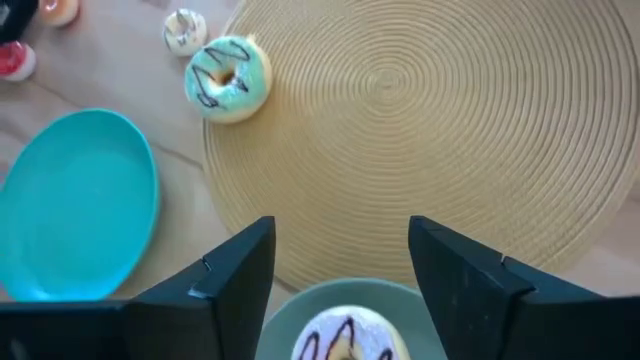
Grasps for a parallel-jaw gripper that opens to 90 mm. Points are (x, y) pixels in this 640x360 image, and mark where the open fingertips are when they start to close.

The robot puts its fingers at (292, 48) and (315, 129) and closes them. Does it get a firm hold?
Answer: No

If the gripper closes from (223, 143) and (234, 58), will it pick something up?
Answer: No

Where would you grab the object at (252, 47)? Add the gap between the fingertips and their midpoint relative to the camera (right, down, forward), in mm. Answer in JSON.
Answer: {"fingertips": [[203, 120], [266, 50]], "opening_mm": 90, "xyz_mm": [-80, -89, 310]}

